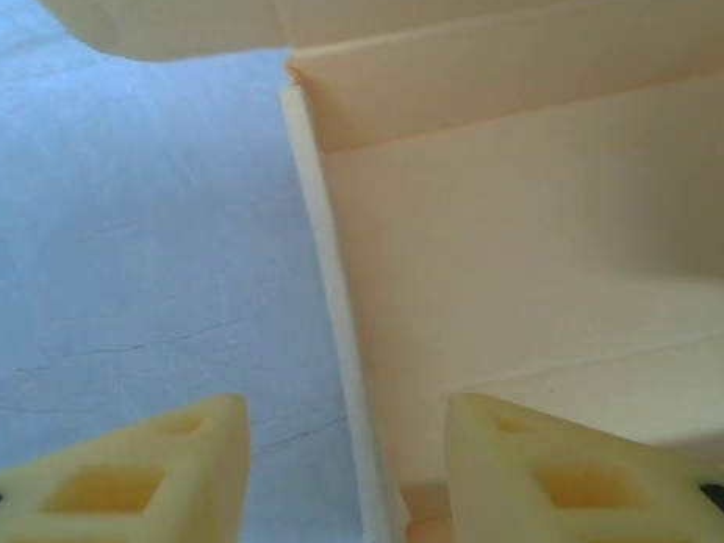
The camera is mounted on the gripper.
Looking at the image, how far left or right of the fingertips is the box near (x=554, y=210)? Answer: Right: 0.058 m
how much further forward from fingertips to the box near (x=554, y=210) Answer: About 0.082 m
